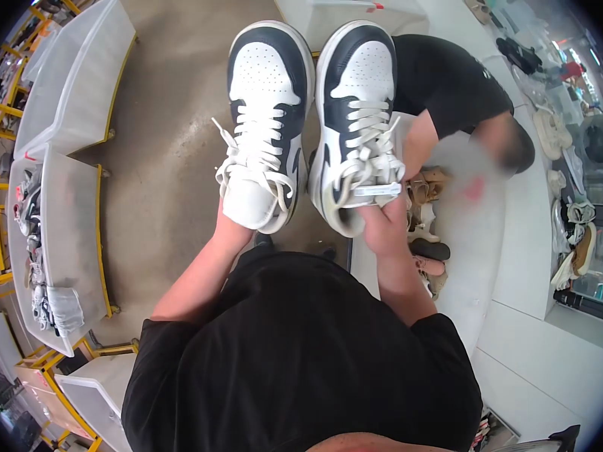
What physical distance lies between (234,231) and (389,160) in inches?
8.89

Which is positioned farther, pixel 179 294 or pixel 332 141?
pixel 179 294

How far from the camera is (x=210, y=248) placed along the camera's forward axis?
1.110 ft

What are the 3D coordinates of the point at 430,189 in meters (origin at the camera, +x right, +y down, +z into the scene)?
(0.855, -0.250, 1.348)

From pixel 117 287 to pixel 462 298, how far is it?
268.1cm

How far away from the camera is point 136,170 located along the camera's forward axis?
151.1 cm

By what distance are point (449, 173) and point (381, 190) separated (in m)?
1.303

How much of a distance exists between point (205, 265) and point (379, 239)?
10.29 inches

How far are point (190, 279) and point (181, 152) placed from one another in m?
1.458

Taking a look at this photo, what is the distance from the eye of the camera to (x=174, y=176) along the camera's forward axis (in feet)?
4.833

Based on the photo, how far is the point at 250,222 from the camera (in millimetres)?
234

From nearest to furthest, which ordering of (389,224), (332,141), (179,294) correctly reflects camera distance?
1. (332,141)
2. (389,224)
3. (179,294)

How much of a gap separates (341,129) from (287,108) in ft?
0.189

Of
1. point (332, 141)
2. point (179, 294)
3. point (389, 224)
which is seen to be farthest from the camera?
point (179, 294)

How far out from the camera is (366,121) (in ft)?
0.684

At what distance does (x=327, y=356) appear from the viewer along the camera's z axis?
0.762ft

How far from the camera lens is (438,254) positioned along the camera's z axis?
1342mm

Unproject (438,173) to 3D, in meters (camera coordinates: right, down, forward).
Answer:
(0.918, -0.359, 1.332)

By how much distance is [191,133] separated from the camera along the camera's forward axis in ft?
4.803

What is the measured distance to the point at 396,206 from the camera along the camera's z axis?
28.7 centimetres

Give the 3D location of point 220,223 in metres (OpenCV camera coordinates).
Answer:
(-0.120, -0.004, 0.329)
